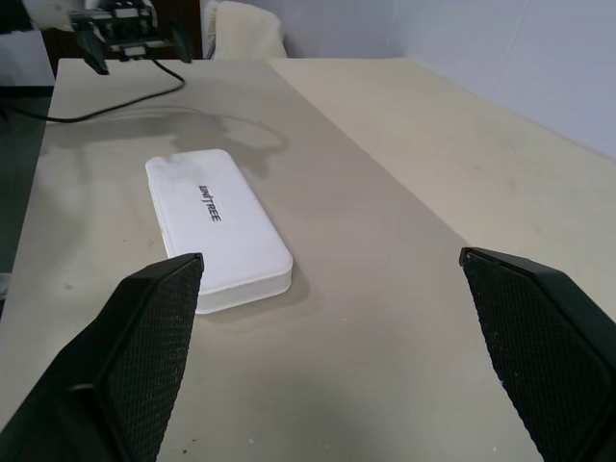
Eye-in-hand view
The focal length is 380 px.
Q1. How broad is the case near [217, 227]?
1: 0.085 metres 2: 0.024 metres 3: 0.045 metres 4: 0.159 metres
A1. 1

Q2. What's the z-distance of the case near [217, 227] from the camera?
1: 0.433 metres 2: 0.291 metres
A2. 2

